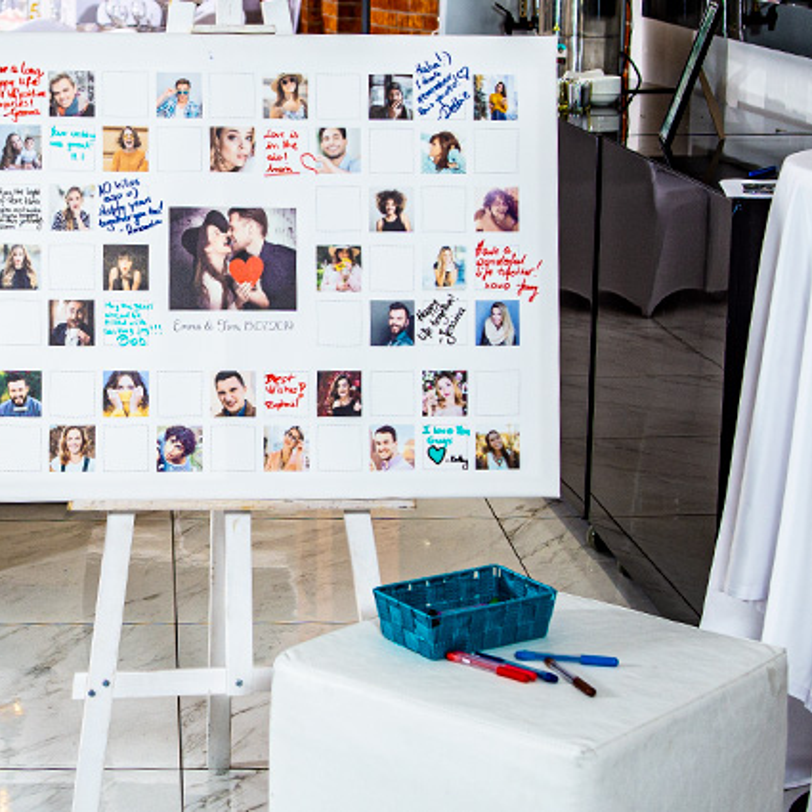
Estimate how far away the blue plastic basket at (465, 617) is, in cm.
198.7
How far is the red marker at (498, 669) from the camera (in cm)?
187.6
